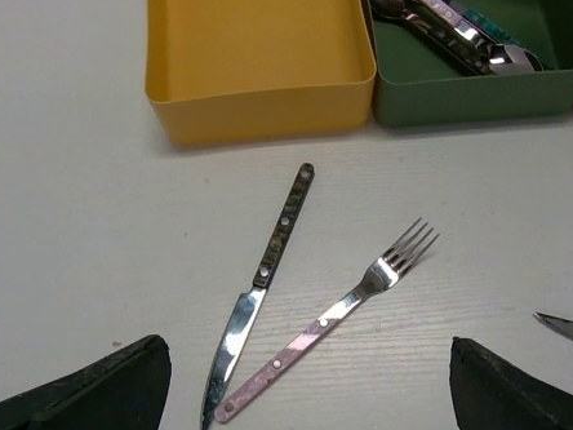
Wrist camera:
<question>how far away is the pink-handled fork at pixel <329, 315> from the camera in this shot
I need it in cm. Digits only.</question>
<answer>38.9</answer>
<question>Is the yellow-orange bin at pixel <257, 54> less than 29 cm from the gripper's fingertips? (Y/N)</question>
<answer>N.</answer>
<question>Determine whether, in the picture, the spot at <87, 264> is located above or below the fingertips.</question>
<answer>Above.</answer>
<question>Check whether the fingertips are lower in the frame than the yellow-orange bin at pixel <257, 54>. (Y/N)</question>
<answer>Y.</answer>
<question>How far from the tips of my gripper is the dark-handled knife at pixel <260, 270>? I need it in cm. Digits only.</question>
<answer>25.4</answer>
